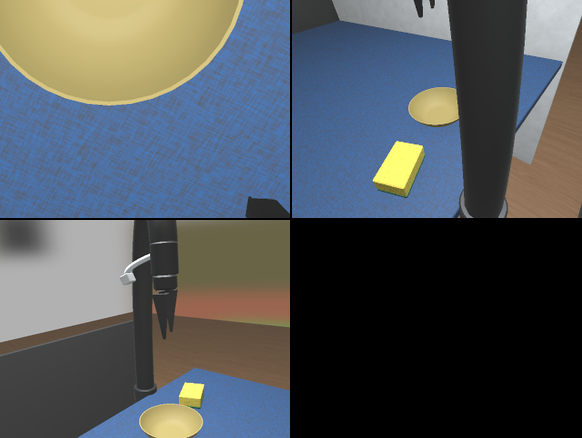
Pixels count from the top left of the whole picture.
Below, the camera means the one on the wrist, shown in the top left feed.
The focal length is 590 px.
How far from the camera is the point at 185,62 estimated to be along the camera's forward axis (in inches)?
16.81

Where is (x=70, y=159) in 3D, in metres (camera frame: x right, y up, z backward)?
(-0.063, -0.042, -0.498)

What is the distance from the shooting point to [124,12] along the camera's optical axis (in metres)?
0.441

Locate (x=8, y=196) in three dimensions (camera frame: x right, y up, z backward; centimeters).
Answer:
(-11.8, -7.6, -51.1)

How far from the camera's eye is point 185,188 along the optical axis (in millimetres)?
517

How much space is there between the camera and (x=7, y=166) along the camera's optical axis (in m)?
0.498

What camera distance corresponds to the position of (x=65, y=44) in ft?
1.435

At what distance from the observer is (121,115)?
1.585 ft

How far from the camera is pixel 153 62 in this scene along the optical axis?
438 millimetres

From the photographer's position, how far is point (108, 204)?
1.707 feet

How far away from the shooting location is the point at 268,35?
0.461 m

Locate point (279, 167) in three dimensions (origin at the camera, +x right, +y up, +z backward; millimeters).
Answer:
(112, -49, -513)
